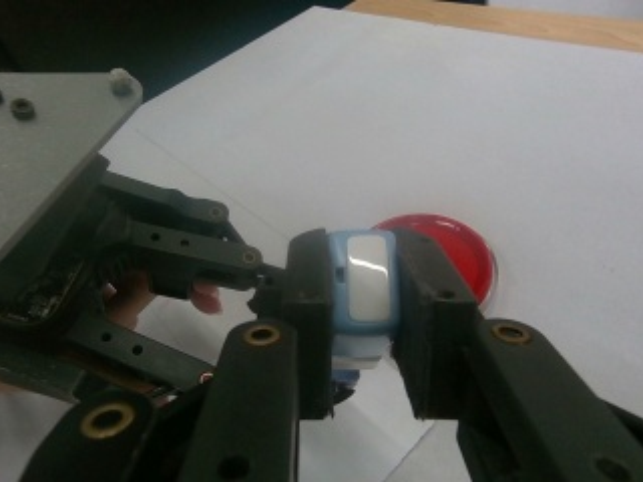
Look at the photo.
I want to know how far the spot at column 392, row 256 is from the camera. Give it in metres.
0.093 m from the camera.
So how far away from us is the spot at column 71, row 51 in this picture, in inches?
Around 33.7 in.
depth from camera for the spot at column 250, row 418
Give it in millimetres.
53 mm, roughly.
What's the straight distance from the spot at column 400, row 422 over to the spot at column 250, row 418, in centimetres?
Roughly 15.3 cm in a straight line.
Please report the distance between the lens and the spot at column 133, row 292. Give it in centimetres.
I'd estimate 18.0 cm.
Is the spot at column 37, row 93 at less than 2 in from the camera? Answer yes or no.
No.
